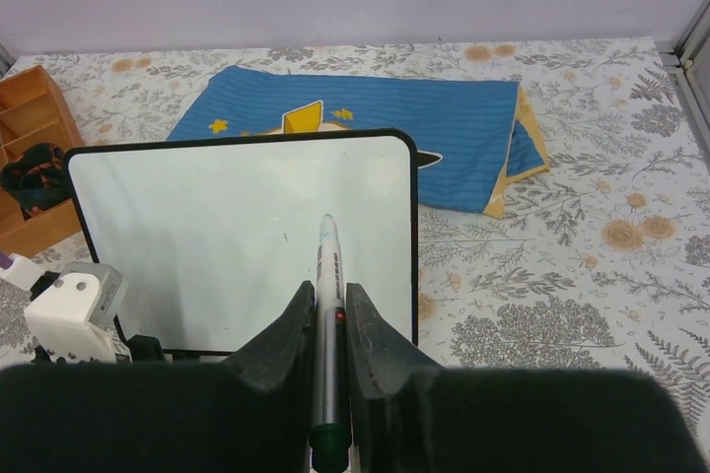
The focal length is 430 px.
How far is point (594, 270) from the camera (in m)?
0.446
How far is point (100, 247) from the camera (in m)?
0.389
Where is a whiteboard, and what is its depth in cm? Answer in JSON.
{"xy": [201, 211], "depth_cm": 36.2}
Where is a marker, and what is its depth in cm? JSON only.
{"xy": [329, 434], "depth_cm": 8.6}
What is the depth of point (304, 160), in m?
0.328
